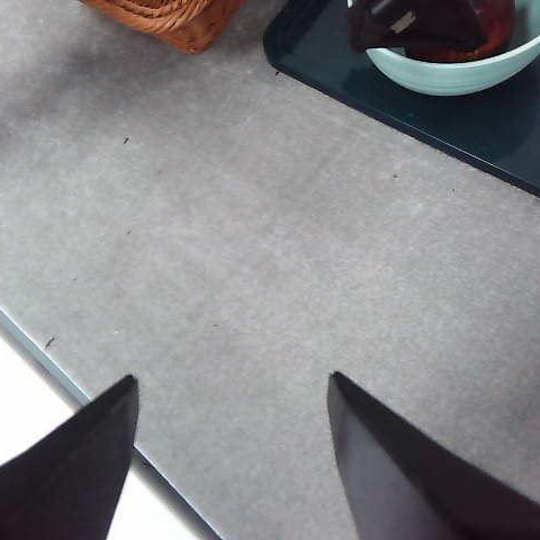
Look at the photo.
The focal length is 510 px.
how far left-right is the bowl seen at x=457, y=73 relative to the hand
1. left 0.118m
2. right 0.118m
2
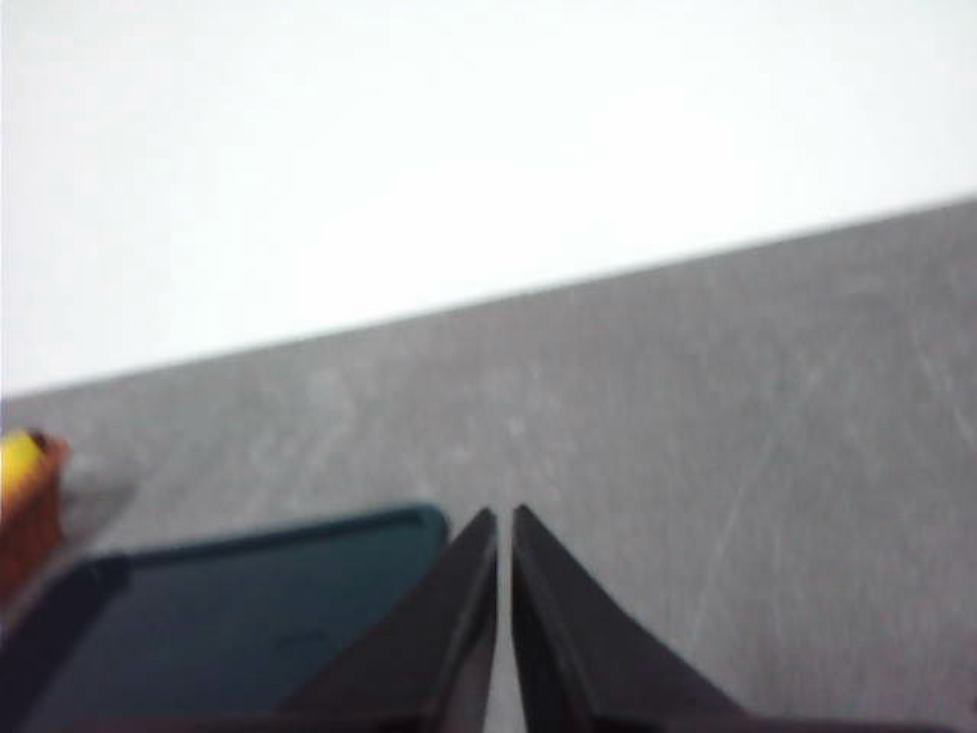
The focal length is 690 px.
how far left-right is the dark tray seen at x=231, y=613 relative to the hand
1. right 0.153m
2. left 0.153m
2
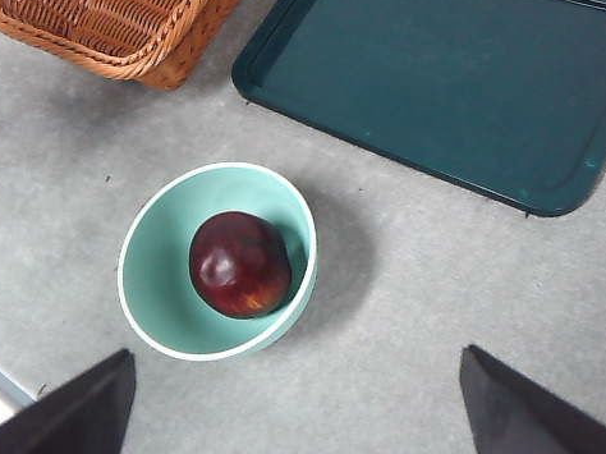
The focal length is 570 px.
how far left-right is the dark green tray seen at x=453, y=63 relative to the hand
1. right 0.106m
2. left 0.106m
1
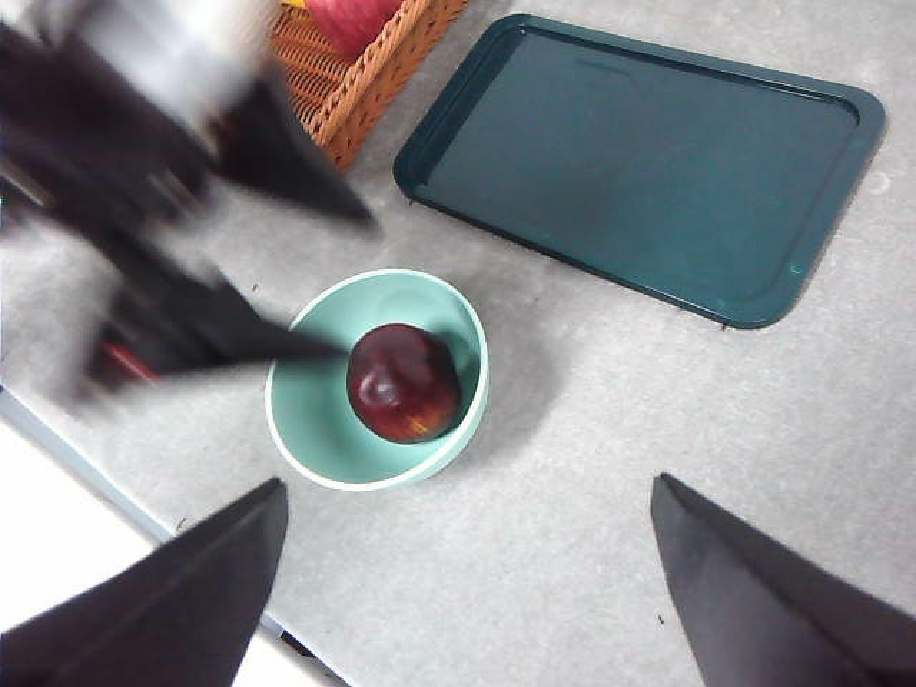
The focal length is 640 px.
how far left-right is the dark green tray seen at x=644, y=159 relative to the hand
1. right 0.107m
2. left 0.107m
1
